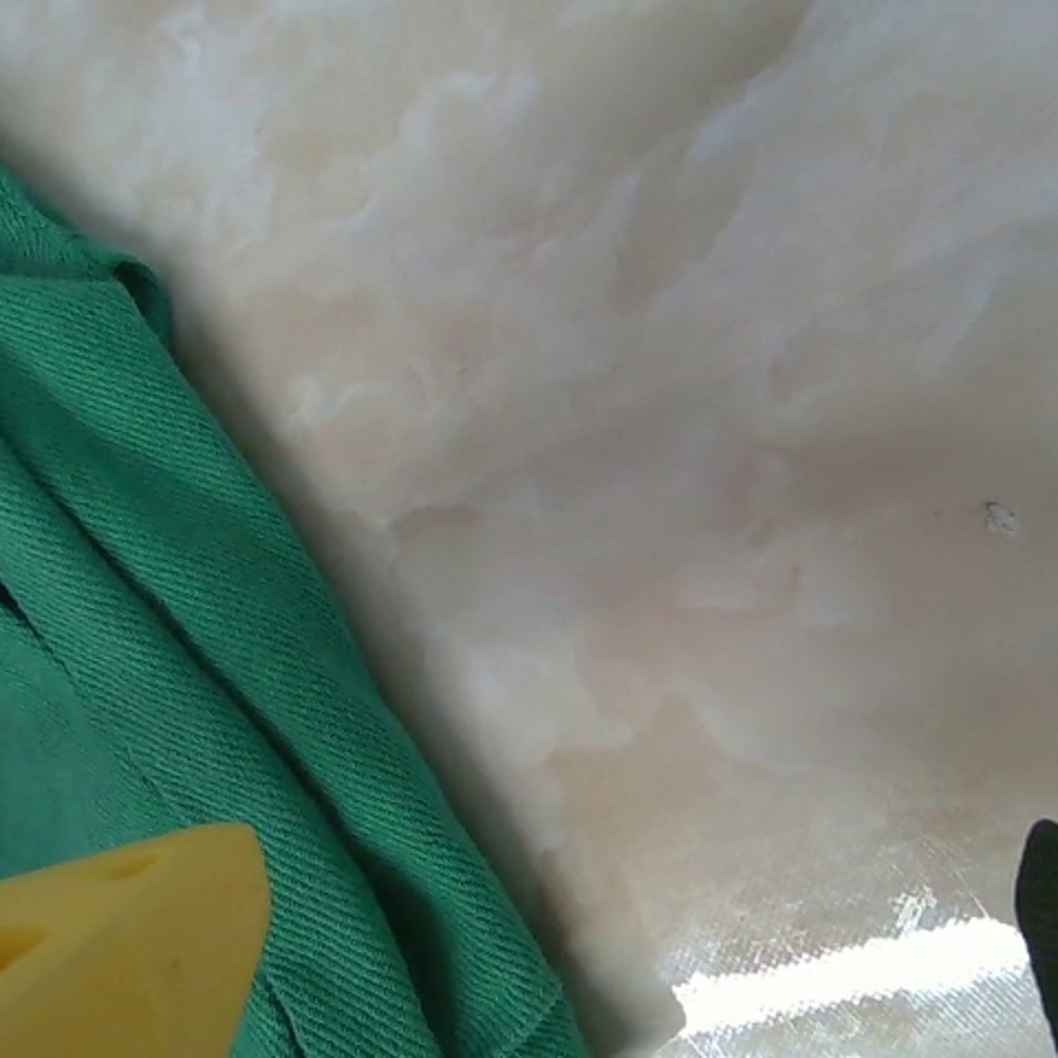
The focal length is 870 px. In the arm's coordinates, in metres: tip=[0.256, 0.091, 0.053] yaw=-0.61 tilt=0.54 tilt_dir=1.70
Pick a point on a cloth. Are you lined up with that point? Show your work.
Cloth: pixel (150, 671)
Where the gripper would land: (754, 747)
Error right in the image ≈ -0.099 m
Error up in the image ≈ 0.009 m
Image right, in the arm's axes = (cos(yaw), sin(yaw)) = (cos(-0.61), sin(-0.61)) = (0.820, -0.573)
Image up, in the arm's axes = (-sin(yaw), cos(yaw)) = (0.573, 0.820)
Move = error right × image right + error up × image up = -0.099 × (0.820, -0.573) + 0.009 × (0.573, 0.820) = (-0.076, 0.064) m
Target = tip + move = (0.256, 0.091) + (-0.076, 0.064) = (0.180, 0.155) m
Length of the move = √((-0.076)² + 0.064²) = 0.099 m
Lined up (within 0.02 m)? 0.099 ≥ 0.02, so no
